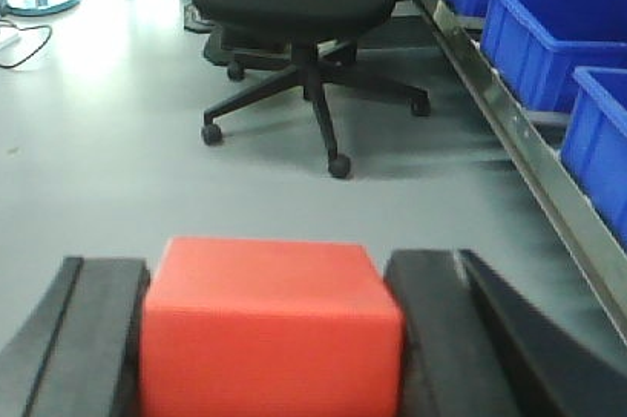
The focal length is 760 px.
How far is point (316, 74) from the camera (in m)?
2.015
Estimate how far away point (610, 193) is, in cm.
117.2
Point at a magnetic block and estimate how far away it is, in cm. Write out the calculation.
Pixel: (270, 338)
Edge pixels: (141, 364), (399, 364)
Size in the image = 399 - 141 = 258 px
Actual size ~ 3.1 cm
Depth = focal length * actual size / size in the image = 760 * 3.1 / 258 = 9.1 cm
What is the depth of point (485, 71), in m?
1.645
